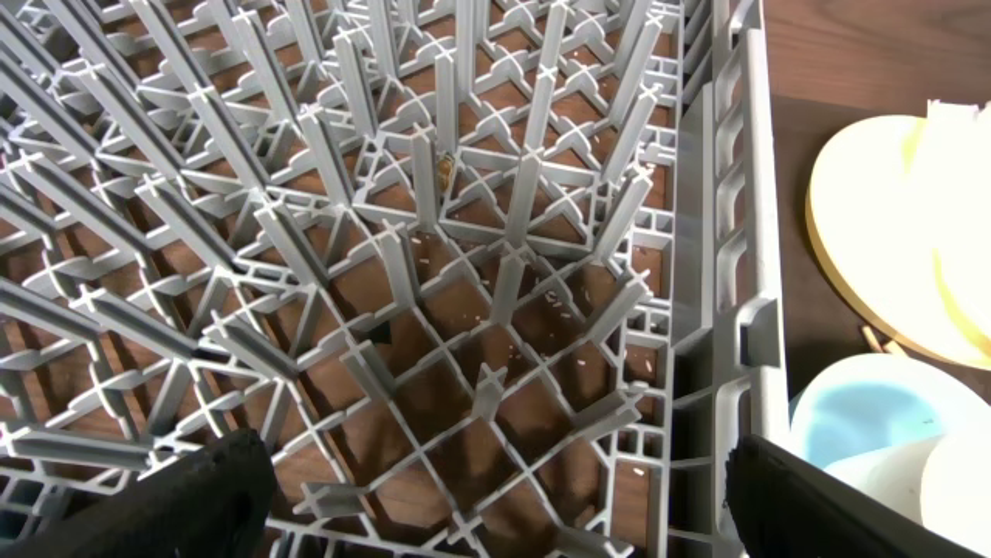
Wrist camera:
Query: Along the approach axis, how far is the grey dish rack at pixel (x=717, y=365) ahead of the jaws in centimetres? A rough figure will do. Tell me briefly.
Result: 12 cm.
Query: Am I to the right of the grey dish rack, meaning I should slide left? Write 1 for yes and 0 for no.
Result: 0
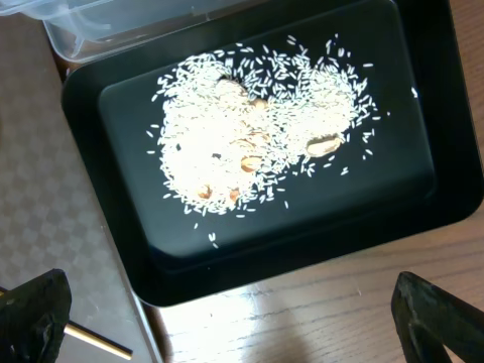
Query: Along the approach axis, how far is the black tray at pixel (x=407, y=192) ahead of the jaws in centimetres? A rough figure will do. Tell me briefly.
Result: 17 cm.
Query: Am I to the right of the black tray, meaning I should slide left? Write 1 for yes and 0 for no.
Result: 0
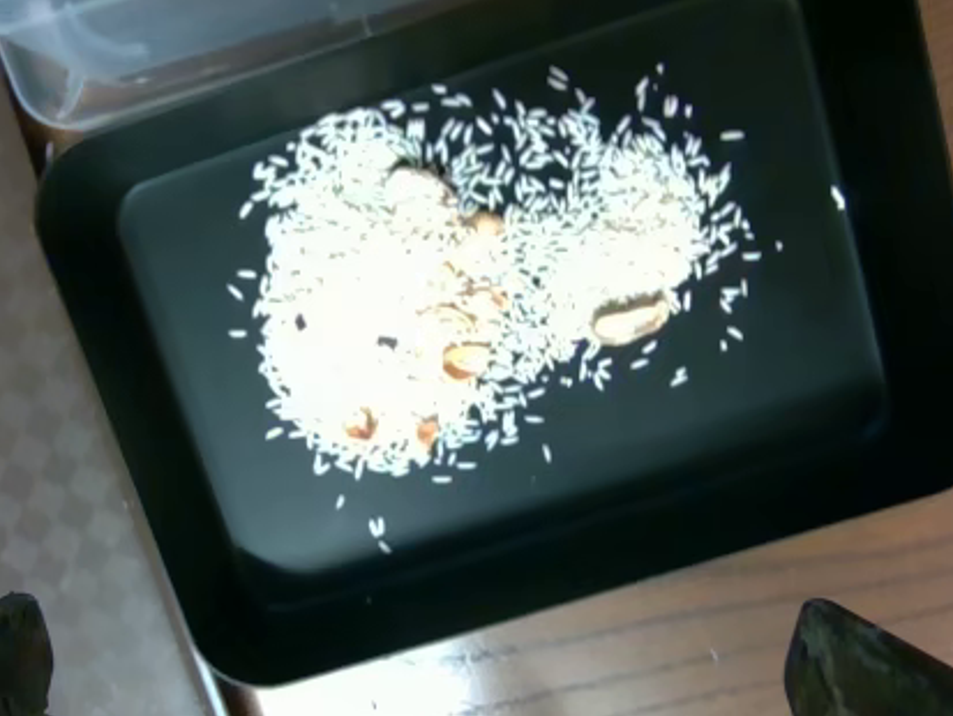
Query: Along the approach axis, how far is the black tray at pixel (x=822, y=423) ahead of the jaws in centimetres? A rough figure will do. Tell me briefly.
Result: 17 cm.
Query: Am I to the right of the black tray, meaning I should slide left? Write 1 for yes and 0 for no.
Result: 0
